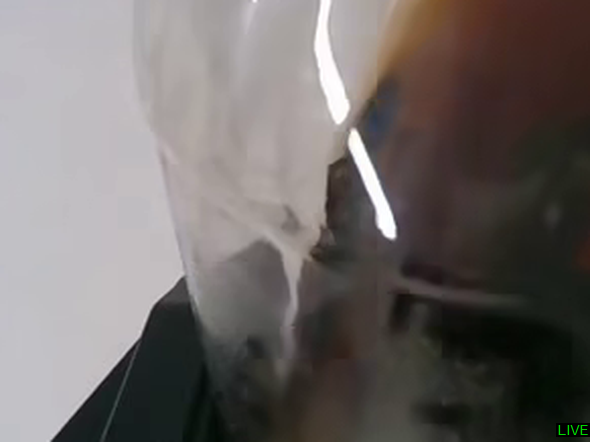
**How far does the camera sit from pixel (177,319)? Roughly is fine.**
Approximately 8cm.

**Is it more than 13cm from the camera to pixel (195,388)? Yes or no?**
no

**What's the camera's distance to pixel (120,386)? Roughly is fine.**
8cm.

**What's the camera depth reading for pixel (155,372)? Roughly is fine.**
Depth: 7cm.

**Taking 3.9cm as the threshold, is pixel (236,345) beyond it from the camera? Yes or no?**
yes

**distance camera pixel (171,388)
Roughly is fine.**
7cm.

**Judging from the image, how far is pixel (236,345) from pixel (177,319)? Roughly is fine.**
My estimate is 1cm.

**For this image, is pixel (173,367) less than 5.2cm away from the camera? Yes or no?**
no

